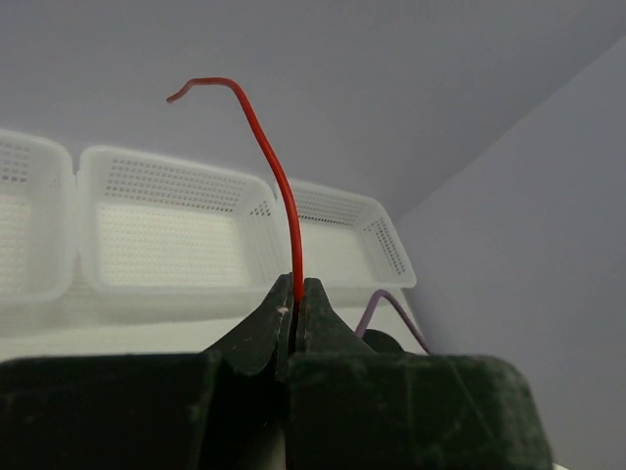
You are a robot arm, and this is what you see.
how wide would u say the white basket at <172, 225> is 0.346 meters.
